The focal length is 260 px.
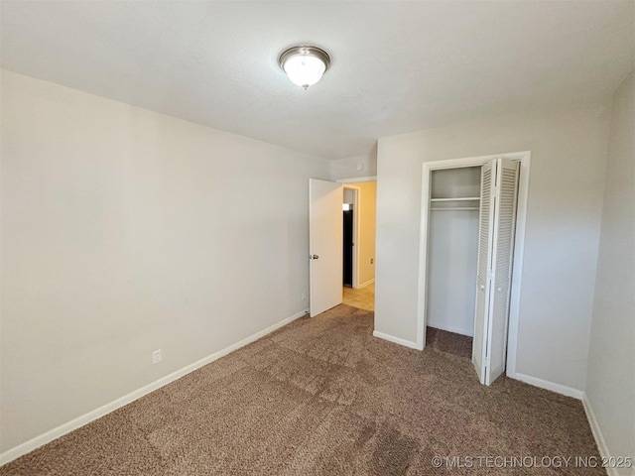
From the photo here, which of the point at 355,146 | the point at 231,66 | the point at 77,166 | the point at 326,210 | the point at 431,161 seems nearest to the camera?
the point at 231,66

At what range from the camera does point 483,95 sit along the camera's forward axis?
6.56 ft

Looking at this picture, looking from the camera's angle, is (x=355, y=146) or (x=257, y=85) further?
(x=355, y=146)

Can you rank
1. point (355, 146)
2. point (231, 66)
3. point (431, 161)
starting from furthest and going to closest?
1. point (355, 146)
2. point (431, 161)
3. point (231, 66)

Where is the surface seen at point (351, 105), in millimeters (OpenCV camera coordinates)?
(282, -1092, 2168)

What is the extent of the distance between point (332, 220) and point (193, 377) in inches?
110

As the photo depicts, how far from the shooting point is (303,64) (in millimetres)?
1470

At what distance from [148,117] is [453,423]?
11.5ft

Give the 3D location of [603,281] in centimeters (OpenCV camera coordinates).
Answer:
(214, 32, 196)

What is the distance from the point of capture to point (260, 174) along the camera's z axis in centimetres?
329

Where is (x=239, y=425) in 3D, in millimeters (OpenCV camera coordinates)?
(-587, 1416, 1980)

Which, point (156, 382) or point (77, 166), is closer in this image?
point (77, 166)

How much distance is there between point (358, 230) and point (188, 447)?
428 centimetres

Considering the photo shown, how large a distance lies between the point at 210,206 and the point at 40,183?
49.1 inches

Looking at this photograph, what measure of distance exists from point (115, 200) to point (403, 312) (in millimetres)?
3090

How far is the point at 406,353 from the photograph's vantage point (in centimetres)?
299

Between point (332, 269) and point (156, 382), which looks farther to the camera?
point (332, 269)

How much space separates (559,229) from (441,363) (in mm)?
1682

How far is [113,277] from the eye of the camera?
2.12 m

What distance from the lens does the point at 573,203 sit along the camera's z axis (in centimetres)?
218

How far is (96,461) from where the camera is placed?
171 centimetres

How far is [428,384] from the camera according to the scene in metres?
2.46

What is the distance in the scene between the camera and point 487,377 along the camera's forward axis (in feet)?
7.89
